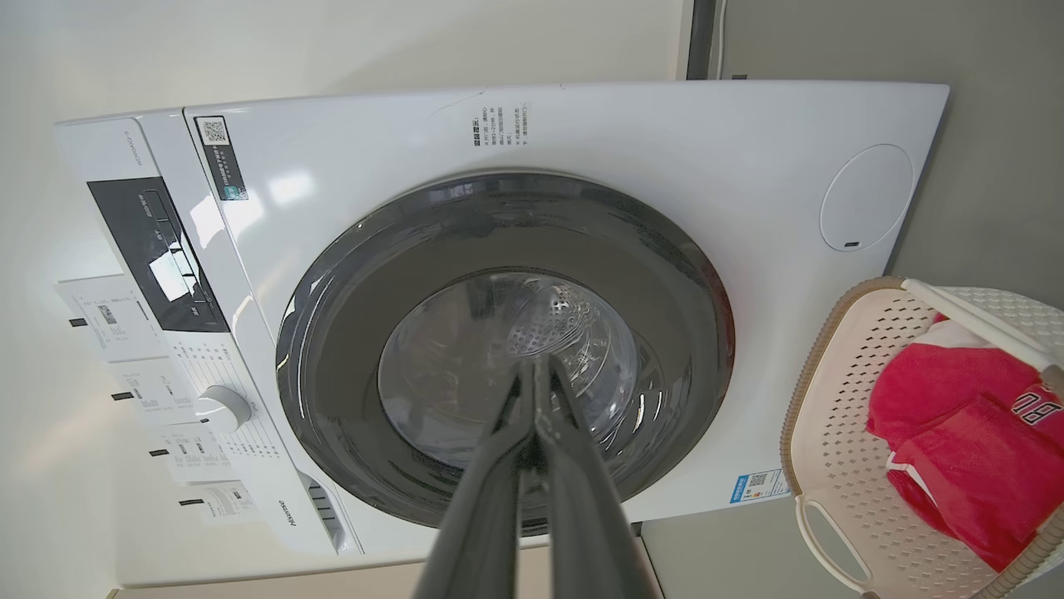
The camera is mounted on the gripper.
> I'm wondering whether the white dial at x=224, y=407 is less wide than 2 centimeters. (Y/N)
N
> Could you estimate how far the white dial at x=224, y=407 is from the camera? (Unit: cm)
roughly 46 centimeters
